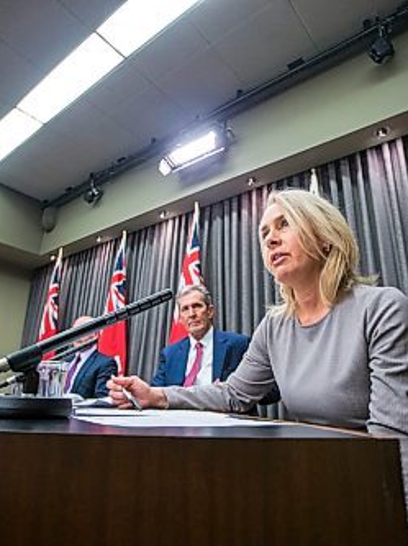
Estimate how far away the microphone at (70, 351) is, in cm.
104.0
